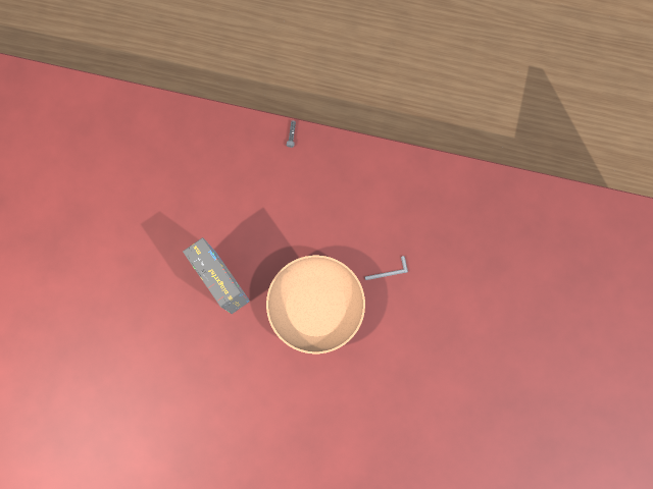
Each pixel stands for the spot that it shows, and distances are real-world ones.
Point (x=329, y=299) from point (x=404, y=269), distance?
About 9.4cm.
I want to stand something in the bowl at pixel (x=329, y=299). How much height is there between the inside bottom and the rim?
About 2.6cm.
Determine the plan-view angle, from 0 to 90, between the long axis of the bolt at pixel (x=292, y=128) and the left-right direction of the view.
About 83 degrees.
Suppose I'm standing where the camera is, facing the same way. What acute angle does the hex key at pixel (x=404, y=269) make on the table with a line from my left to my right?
About 11 degrees.
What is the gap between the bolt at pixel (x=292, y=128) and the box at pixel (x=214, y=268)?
About 15.0cm.
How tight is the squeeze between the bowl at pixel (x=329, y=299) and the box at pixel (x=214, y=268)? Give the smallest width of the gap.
About 2.2cm.
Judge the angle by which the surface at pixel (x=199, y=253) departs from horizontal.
About 0 degrees.
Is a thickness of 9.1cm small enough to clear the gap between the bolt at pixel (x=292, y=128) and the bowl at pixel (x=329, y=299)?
Yes.
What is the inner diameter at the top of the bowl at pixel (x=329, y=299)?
About 10.5cm.
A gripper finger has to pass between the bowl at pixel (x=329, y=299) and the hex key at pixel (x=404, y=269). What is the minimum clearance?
About 2.2cm.
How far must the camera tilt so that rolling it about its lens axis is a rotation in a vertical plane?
About 80 degrees.
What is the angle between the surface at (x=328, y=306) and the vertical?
About 90 degrees.
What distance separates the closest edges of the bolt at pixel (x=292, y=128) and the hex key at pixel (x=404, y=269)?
About 17.6cm.
